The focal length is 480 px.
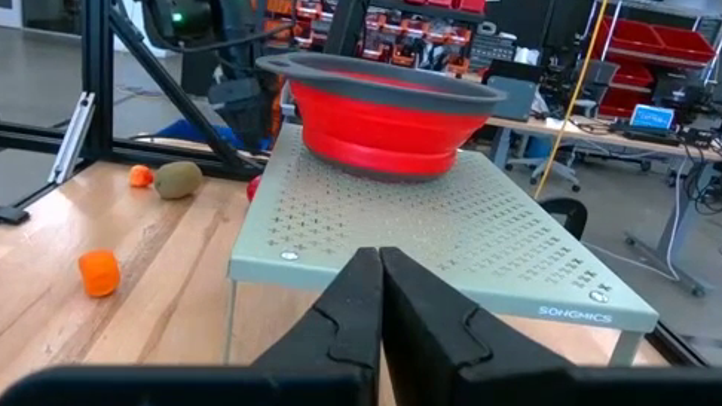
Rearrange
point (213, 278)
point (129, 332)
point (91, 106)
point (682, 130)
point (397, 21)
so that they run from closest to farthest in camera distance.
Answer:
point (129, 332)
point (213, 278)
point (91, 106)
point (397, 21)
point (682, 130)

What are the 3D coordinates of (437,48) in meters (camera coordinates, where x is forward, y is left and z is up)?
(2.282, -0.361, 0.738)

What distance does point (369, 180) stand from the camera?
15.35 inches

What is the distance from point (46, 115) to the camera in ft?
9.536

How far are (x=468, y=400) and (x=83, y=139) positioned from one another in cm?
79.7

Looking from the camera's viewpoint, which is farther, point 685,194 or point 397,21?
point 685,194

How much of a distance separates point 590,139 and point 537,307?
2311 mm

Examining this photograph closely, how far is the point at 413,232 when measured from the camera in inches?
12.13

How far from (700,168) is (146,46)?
286.7 centimetres

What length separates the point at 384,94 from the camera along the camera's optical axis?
342mm

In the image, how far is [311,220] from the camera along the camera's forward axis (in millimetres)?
296

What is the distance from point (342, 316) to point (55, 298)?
1.449 ft

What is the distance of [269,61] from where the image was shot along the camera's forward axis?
1.272 feet

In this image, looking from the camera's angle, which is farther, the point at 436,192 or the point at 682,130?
the point at 682,130

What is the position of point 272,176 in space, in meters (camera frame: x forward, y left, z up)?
(0.357, 0.067, 0.020)

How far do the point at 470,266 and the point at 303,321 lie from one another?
0.723 ft

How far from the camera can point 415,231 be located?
311mm

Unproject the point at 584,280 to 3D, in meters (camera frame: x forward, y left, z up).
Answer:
(0.289, -0.130, -0.045)

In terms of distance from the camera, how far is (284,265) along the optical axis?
240mm

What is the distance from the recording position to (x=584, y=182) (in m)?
4.427

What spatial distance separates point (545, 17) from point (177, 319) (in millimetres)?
5093

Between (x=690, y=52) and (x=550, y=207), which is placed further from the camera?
(x=690, y=52)

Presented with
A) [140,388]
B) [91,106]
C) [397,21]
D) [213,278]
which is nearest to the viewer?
[140,388]
